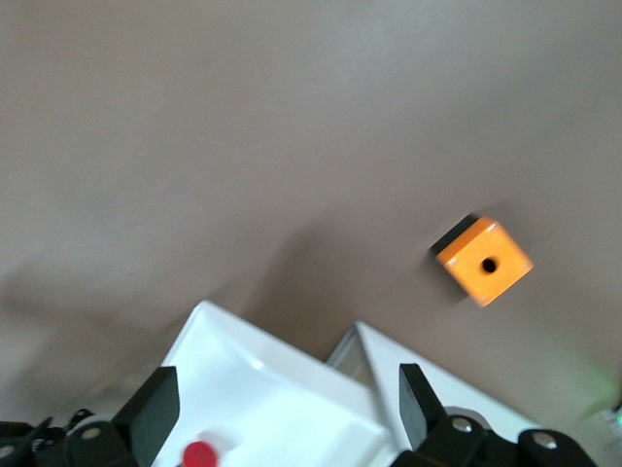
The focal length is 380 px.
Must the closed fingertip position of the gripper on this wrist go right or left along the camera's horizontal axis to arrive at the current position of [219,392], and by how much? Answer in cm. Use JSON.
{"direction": "left", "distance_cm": 8.3}

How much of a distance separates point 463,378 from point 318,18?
20.59 inches

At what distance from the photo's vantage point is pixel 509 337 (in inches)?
21.11

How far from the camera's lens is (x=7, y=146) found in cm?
46.0

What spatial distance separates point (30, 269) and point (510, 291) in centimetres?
65.4

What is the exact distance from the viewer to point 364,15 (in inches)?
17.00

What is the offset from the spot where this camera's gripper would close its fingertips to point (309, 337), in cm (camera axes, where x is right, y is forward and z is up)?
(0.6, 36.6, -8.4)

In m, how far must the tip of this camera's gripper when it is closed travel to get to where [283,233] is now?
0.337

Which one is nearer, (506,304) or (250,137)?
(250,137)

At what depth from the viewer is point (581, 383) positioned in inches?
22.00

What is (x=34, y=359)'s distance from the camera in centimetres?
53.2

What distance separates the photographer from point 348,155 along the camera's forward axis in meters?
0.470

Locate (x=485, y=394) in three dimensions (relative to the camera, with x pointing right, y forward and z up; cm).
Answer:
(25.7, 55.6, -23.8)

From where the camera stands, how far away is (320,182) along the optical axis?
478mm

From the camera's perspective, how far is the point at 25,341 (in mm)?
524

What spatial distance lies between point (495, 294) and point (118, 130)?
50.0cm

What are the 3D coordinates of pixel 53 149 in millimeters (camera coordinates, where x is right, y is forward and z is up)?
(-321, 462, 106)

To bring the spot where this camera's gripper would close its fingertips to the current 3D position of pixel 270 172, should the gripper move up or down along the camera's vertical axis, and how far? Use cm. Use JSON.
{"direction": "up", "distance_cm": 13.8}

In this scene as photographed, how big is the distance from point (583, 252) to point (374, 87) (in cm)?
36.1

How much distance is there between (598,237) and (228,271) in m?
0.499

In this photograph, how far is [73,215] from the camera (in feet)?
1.582

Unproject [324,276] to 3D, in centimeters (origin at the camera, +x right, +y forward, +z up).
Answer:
(1.5, 50.8, -5.6)

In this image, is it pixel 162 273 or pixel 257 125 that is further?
pixel 162 273

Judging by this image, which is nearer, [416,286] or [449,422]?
[449,422]

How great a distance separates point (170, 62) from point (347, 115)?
218 millimetres
